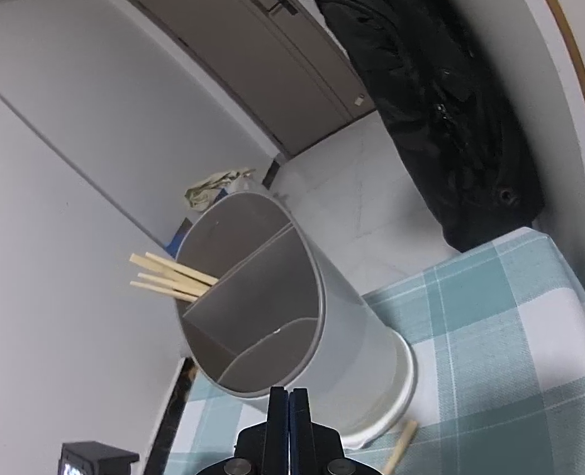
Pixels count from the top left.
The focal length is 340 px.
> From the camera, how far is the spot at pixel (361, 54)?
30.9 centimeters
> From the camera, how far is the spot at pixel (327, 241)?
137.1 centimeters
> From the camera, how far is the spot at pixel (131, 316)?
118.8 centimeters
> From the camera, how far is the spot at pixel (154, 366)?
116.2 centimeters
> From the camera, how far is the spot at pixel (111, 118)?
152.1 centimeters
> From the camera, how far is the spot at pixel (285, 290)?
22.7 centimeters
